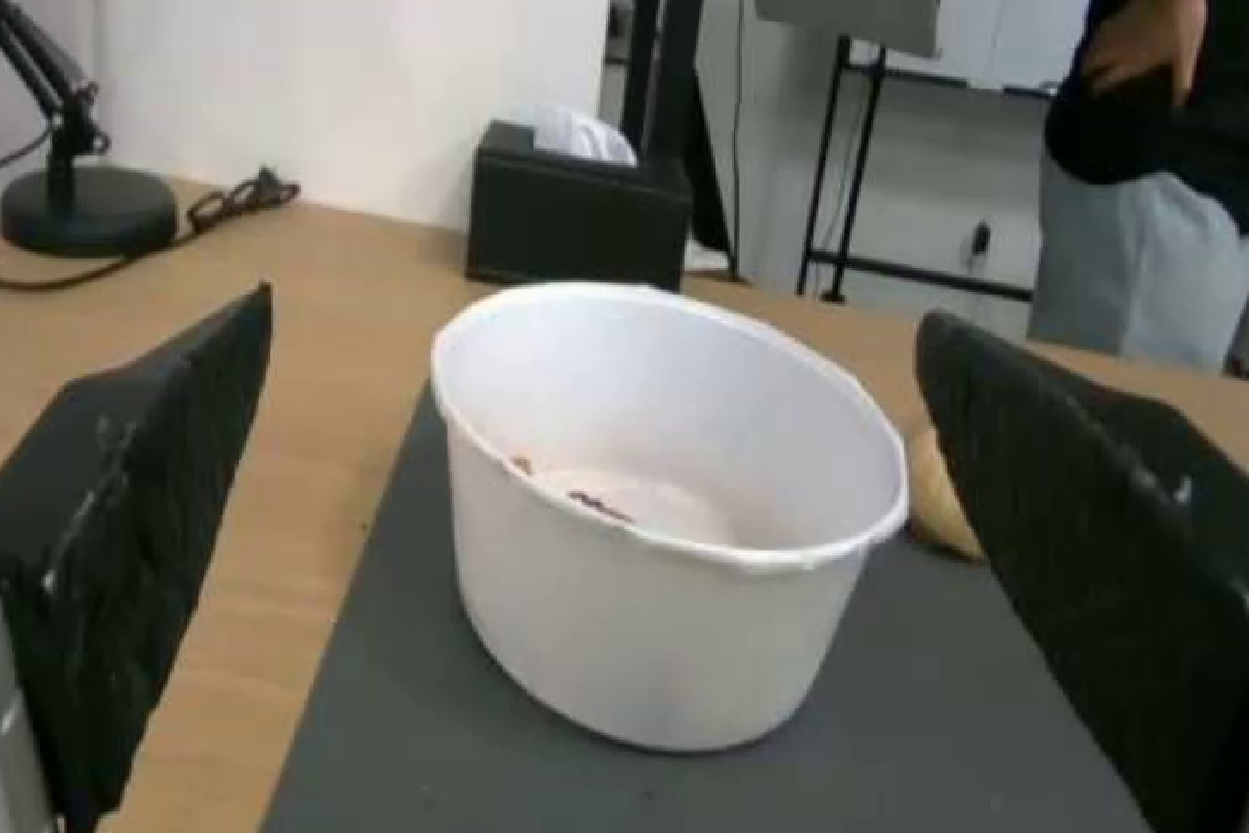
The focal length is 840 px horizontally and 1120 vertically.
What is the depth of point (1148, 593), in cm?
8.4
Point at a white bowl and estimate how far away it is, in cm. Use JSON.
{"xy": [674, 622], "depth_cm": 31.5}
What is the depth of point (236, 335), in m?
0.123
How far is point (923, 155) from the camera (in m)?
2.797
